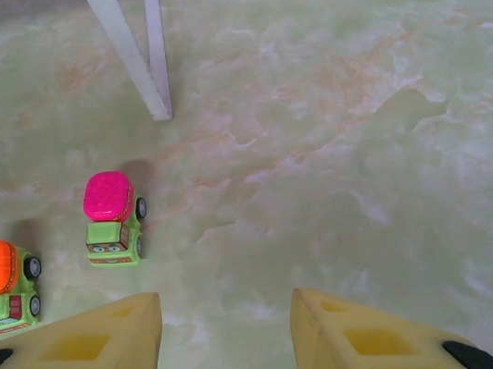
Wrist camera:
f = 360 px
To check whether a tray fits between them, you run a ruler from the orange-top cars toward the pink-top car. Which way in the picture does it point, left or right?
right
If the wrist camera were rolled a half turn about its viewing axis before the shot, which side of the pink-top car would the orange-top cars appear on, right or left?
right
